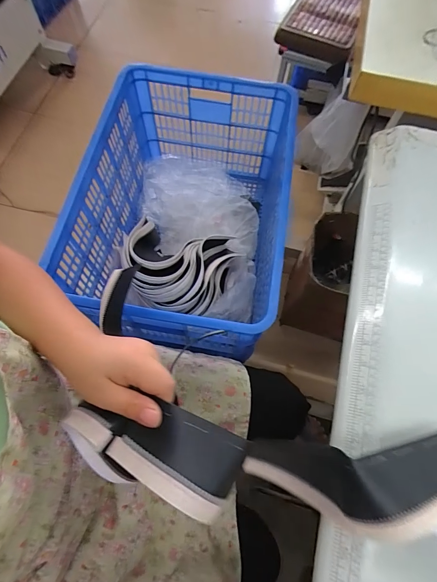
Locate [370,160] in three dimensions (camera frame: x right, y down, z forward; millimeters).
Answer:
(230, -198, 483)

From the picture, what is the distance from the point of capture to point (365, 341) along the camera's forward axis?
37.1 cm

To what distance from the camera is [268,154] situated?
0.892 m

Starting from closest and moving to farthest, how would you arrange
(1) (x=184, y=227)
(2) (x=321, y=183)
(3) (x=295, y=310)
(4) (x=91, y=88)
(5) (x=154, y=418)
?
(5) (x=154, y=418), (1) (x=184, y=227), (3) (x=295, y=310), (2) (x=321, y=183), (4) (x=91, y=88)

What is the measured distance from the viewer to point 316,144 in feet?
3.064

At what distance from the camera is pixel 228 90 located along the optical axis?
2.414 ft

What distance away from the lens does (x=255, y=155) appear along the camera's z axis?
90.2cm

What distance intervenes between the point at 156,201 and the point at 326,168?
0.520m

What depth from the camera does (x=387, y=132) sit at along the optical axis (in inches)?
19.32

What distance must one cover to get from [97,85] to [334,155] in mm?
1119

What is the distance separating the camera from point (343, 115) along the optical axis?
79.6 cm

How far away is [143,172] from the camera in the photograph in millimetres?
904

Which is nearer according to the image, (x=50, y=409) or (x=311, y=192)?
(x=50, y=409)

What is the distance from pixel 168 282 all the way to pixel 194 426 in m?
0.457

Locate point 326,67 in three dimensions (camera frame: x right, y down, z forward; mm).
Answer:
(326, -676, 963)

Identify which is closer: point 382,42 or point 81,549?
point 81,549

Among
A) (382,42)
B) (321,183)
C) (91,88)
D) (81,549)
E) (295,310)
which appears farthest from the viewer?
(91,88)

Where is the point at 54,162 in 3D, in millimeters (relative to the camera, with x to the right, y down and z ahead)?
(-784, -618, 1529)

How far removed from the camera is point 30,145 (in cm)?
150.6

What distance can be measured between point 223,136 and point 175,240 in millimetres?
308

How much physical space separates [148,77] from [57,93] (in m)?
1.009

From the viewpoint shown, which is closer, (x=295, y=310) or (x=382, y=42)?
(x=382, y=42)

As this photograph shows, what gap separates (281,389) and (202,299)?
0.795 feet
